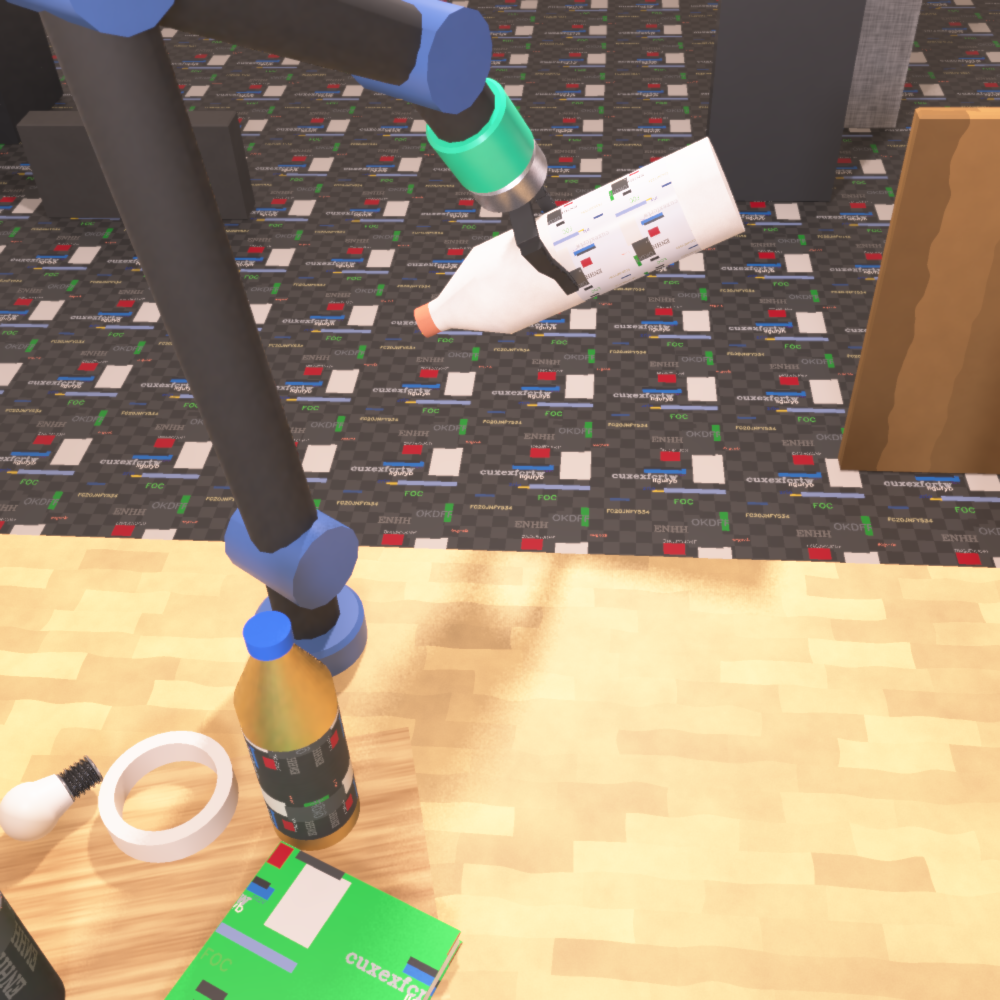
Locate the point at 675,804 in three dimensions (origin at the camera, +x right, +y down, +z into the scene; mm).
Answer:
(131, 227, 830)

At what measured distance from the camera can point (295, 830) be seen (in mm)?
795

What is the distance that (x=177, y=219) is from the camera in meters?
0.633

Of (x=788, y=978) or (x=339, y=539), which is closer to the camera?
(x=788, y=978)

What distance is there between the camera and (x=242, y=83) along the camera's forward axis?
11.601 ft

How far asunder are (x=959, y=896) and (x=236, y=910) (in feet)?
1.635

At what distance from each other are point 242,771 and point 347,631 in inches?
5.43

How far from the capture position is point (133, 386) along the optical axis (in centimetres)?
236.1

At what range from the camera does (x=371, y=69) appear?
73.5 centimetres

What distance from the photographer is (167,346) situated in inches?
97.09

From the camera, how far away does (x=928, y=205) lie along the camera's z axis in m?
1.709

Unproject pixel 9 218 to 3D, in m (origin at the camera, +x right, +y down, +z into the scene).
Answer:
(-1.291, -0.741, 2.930)

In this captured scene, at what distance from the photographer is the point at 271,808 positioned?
790 millimetres

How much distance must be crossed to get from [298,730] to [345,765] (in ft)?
0.257

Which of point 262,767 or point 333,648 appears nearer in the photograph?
point 262,767

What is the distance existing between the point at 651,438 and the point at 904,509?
0.484 metres

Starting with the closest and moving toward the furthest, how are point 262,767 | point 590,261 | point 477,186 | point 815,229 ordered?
point 262,767
point 477,186
point 590,261
point 815,229
